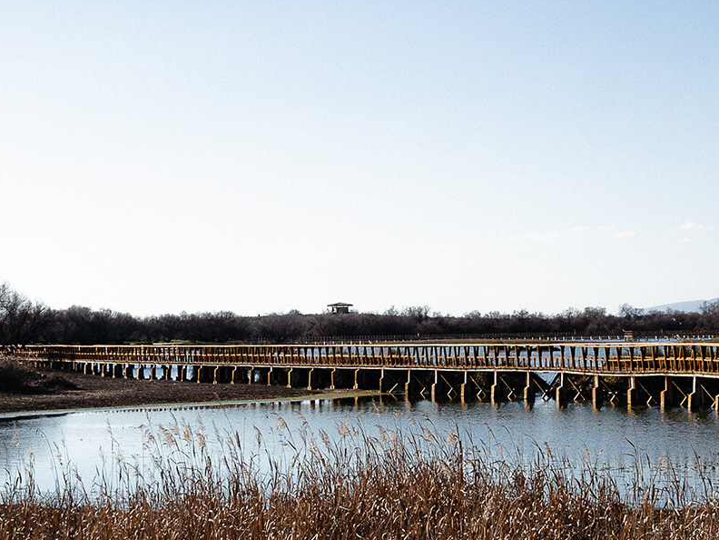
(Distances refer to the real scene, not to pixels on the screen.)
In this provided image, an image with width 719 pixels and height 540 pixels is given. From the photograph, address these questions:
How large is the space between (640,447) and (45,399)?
88.9 ft

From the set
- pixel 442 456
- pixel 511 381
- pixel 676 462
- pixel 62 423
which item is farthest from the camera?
pixel 511 381

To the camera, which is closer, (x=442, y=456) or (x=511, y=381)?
(x=442, y=456)

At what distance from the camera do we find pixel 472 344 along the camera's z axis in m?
52.4

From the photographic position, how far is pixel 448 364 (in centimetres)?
5050

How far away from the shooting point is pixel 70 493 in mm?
8837

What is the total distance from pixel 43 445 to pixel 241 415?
36.4ft

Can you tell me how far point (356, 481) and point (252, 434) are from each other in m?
17.3

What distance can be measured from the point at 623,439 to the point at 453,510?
862 inches

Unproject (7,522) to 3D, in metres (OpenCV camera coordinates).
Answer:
(-2.97, 2.15, 7.80)

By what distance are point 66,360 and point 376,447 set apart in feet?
180

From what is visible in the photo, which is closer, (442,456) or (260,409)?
(442,456)

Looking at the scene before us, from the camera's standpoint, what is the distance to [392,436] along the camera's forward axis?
10.7 m

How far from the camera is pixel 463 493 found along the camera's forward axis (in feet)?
26.5

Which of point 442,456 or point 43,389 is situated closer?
point 442,456

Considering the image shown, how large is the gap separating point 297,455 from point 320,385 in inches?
1898

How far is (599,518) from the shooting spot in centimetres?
765

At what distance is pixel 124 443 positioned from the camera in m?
26.6

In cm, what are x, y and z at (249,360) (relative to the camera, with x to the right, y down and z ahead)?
(-681, 572, 5740)

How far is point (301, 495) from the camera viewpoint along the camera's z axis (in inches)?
322

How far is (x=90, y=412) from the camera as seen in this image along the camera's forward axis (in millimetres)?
38206

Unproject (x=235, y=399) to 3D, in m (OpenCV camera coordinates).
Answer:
(-5.86, 6.23, 43.83)

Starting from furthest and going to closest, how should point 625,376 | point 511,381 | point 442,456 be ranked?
1. point 511,381
2. point 625,376
3. point 442,456
